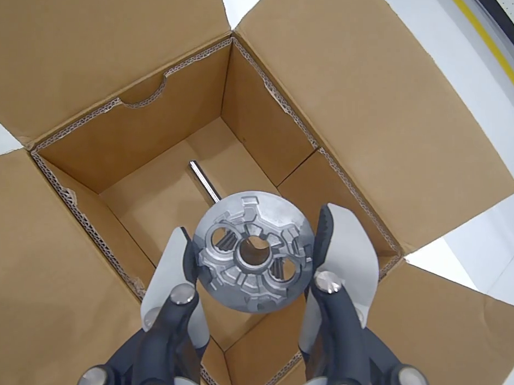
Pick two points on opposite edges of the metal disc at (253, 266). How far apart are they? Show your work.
Physical span ≈ 5.5 cm
Edges: (253, 191), (253, 313)
Span in the image = 313 − 191 = 122 px
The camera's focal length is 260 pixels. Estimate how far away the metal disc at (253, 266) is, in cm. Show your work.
Depth = focal length × physical span / span in the image = 260 × 5.5 / 122 = 11.7 cm
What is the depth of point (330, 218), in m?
0.11
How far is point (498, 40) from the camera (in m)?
1.52
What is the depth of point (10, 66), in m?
0.18
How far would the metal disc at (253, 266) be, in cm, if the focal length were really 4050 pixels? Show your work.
Depth = focal length × physical span / span in the image = 4050 × 5.5 / 122 = 182.6 cm
